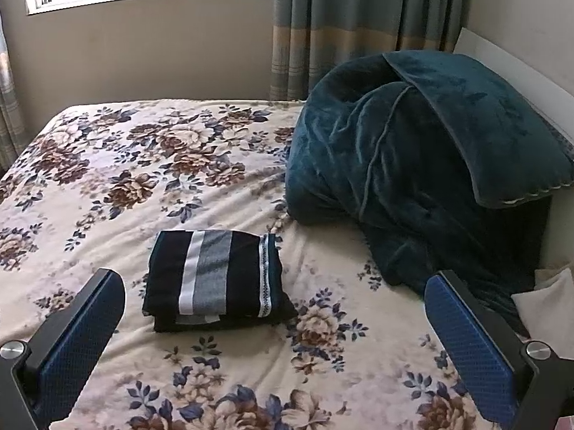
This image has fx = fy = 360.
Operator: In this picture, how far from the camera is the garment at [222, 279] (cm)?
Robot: The garment at [222, 279] sits about 70 cm away.
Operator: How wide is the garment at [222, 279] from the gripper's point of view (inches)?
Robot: The garment at [222, 279]: about 11 in.
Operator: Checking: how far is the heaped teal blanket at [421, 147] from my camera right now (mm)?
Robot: Maybe 839 mm.
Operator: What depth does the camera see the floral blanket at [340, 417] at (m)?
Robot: Roughly 0.53 m from the viewpoint.
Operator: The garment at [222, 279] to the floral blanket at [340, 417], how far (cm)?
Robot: About 36 cm apart.
